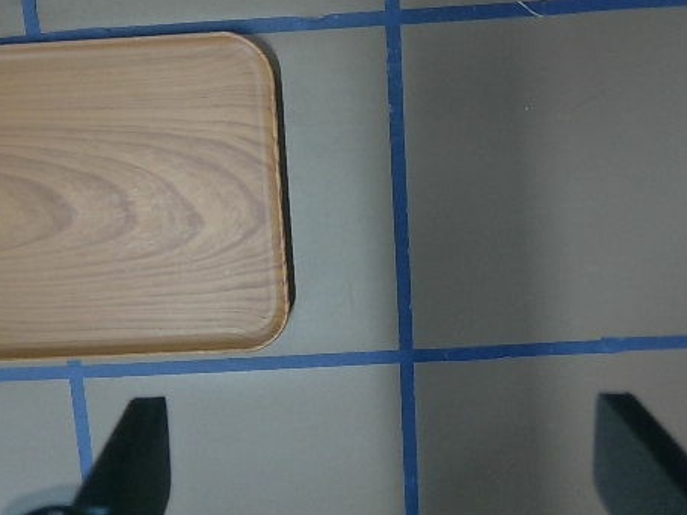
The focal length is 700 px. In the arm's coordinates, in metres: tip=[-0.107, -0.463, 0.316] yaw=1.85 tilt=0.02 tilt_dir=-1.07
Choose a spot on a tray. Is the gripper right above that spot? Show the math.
Tray: at (52, 200)
Spot straight below the gripper: (353, 188)
Gap right in the picture ~ -0.212 m
Gap up in the picture ~ -0.004 m
Picture right, in the arm's axes = (cos(yaw), sin(yaw)) = (cos(1.85), sin(1.85)) = (-0.276, 0.961)
Picture up, in the arm's axes = (-sin(yaw), cos(yaw)) = (-0.961, -0.276)
Move = gap right * picture right + gap up * picture up = -0.212 * (-0.276, 0.961) + (-0.004) * (-0.961, -0.276) = (0.062, -0.203) m
New position = tip + move = (-0.107, -0.463) + (0.062, -0.203) = (-0.045, -0.666) m
Length of the move = sqrt(0.062**2 + (-0.203)**2) = 0.212 m
Lined up (within 0.02 m)? 0.212 >= 0.02, so no
